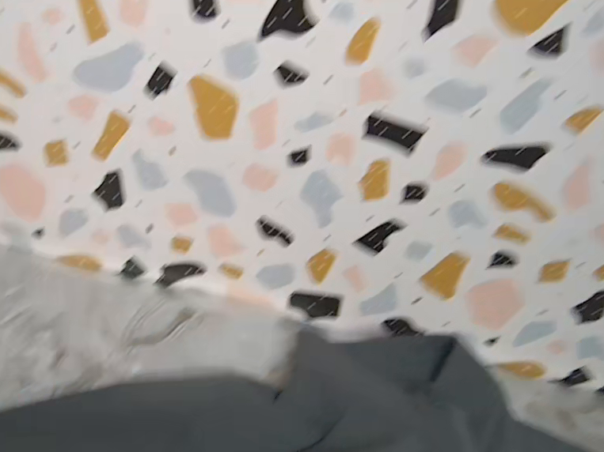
What's the depth of the spot at pixel <57, 4> in this frame? [cm] Answer: It's 40.1 cm away.
Compute the depth of the spot at pixel <383, 63> in camera coordinates. [cm] Answer: It's roughly 48.8 cm from the lens.
How far into the scene is the spot at pixel <185, 240>, counting from the camera? [cm] Answer: Somewhere near 54.8 cm.
distance from the spot at pixel <185, 240> to the spot at pixel <328, 118>? [cm] Answer: 17.8 cm
What distance separates the spot at pixel <456, 366> from the spot at pixel <18, 399>? [cm] Answer: My estimate is 39.5 cm.
